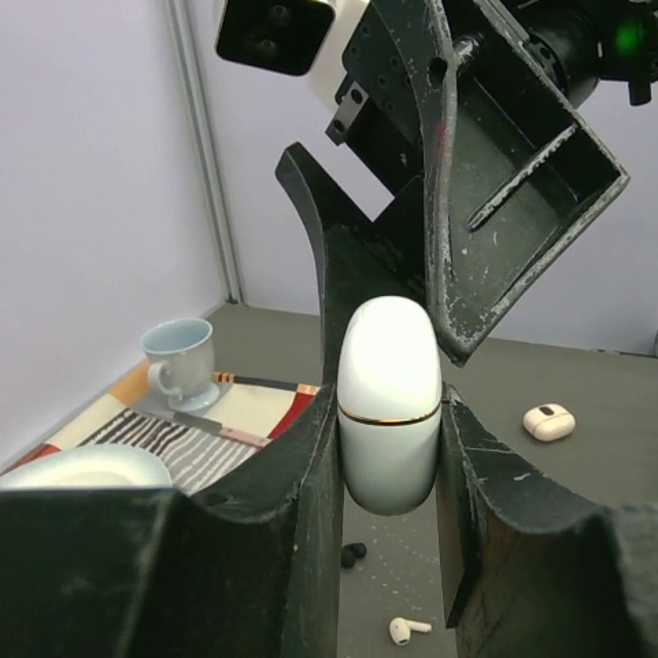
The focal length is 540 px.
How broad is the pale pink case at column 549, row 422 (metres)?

It's about 0.055 metres across.

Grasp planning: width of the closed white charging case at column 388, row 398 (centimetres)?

I'd put it at 2.4 centimetres.

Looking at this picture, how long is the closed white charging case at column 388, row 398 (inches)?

Approximately 2.1 inches.

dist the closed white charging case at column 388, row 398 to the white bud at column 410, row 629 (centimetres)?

They're about 36.5 centimetres apart.

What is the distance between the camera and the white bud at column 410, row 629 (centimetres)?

41.2 centimetres from the camera.

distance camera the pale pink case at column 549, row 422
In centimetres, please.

The pale pink case at column 549, row 422 sits about 59.1 centimetres away.

